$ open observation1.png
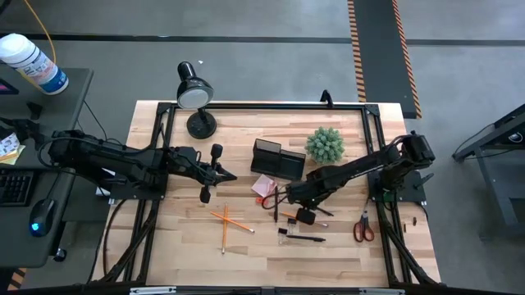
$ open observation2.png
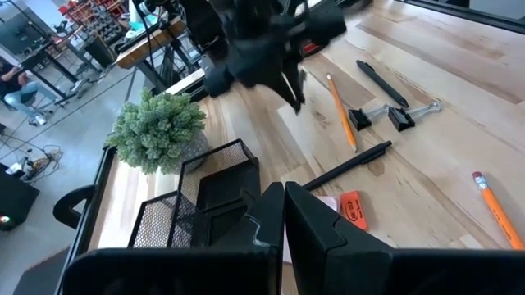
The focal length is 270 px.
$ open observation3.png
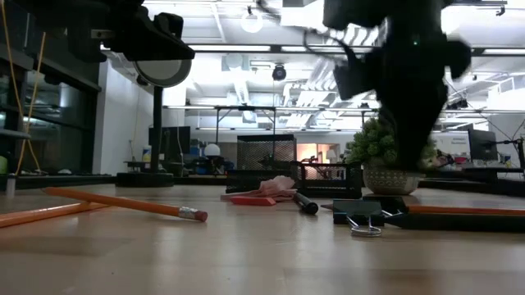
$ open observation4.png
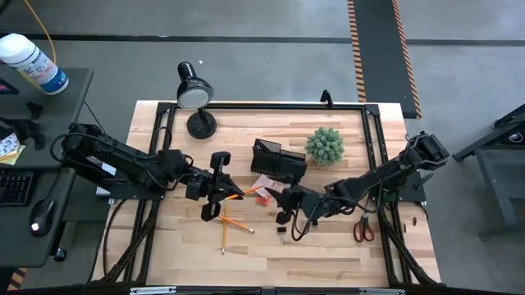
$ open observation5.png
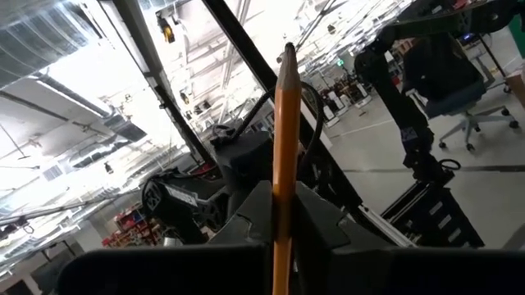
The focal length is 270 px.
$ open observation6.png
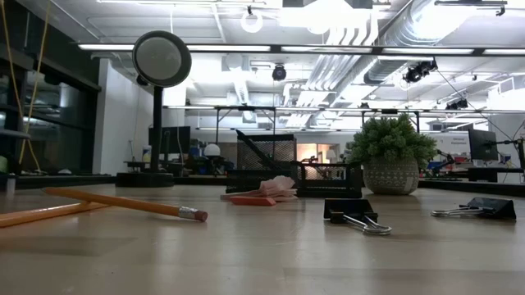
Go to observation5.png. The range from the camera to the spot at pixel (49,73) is 2.815 m.
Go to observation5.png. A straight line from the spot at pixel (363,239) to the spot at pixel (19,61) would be 2.835 m long.
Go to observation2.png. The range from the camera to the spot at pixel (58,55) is 4.453 m.
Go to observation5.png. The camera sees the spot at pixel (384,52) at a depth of 0.699 m.
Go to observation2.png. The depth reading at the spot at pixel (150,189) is 0.495 m.
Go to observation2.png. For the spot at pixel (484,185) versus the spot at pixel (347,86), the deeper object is the spot at pixel (347,86).
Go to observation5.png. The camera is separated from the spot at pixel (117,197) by 4.855 m.
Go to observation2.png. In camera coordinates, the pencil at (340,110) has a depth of 0.391 m.
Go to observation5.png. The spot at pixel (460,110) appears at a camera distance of 2.430 m.
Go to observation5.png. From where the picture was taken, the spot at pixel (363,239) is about 0.062 m away.
